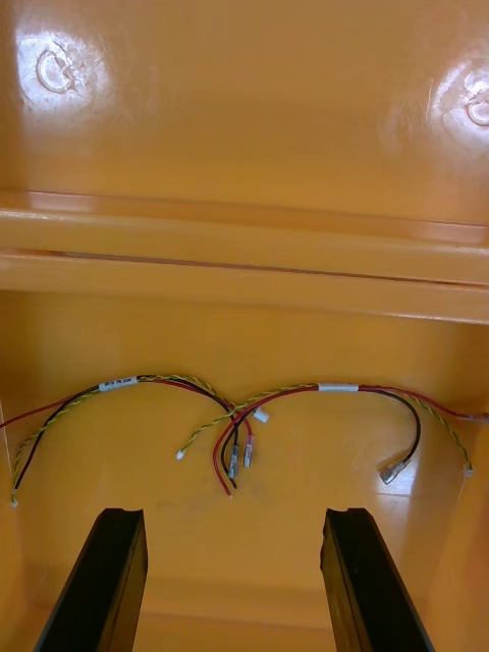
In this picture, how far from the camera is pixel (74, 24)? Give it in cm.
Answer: About 18 cm from the camera.
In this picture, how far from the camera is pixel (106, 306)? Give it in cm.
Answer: About 23 cm from the camera.
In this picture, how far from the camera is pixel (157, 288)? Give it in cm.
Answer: About 16 cm from the camera.
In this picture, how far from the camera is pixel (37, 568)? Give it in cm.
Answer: About 30 cm from the camera.
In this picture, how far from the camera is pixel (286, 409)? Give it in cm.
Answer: About 25 cm from the camera.
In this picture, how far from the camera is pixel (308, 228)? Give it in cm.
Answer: About 16 cm from the camera.
